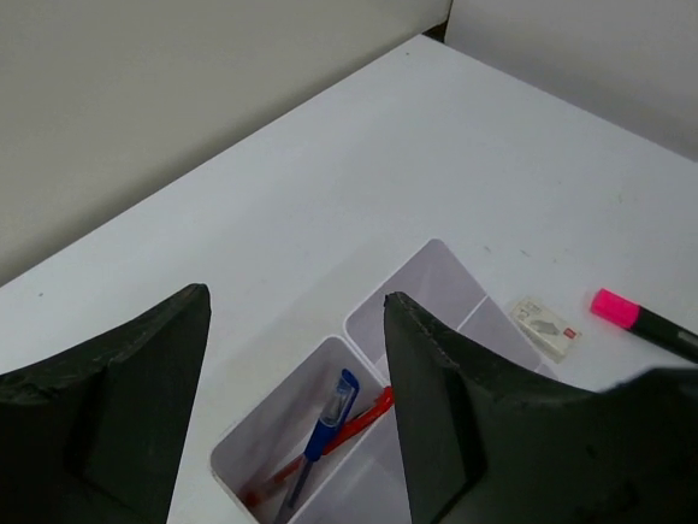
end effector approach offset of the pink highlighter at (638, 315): 0.135 m
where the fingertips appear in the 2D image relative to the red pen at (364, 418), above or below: above
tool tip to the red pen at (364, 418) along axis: 0.010 m
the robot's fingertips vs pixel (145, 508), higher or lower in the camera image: higher
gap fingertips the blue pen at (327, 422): 0.138 m
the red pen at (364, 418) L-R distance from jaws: 0.034 m right
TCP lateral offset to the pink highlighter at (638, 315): 0.289 m right
